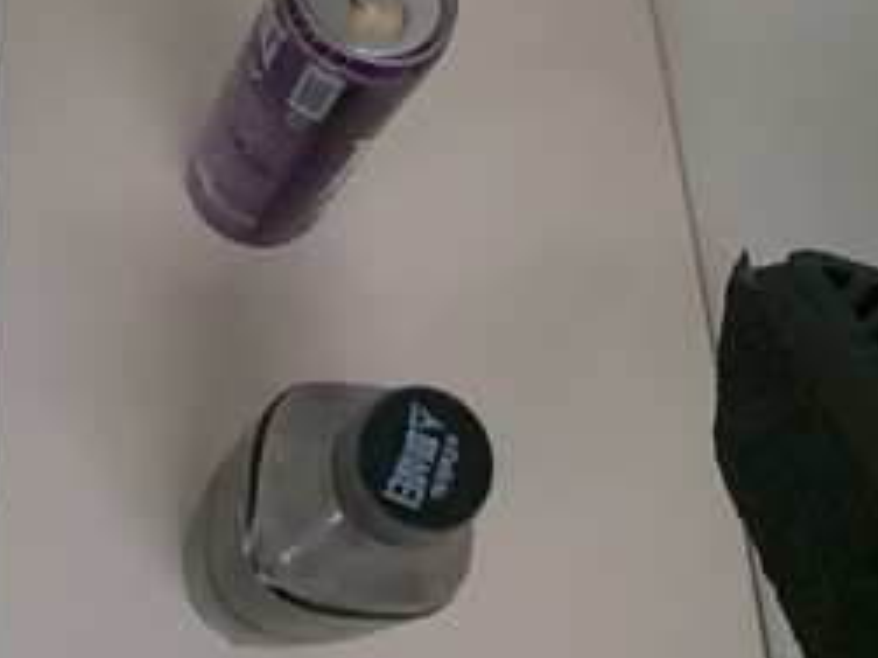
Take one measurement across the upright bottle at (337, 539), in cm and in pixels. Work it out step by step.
True size ≈ 7.5 cm
Opposite edges: (337, 383), (337, 638)
Size in pixels = 638 - 383 = 255 px
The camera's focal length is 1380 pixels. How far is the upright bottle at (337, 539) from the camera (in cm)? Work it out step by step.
Depth = focal length × true size / size in pixels = 1380 × 7.5 / 255 = 40.6 cm
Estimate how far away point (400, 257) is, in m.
0.56
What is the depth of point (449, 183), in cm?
58.5
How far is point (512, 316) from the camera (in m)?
0.57
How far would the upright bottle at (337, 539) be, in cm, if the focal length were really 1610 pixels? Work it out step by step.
Depth = focal length × true size / size in pixels = 1610 × 7.5 / 255 = 47.4 cm
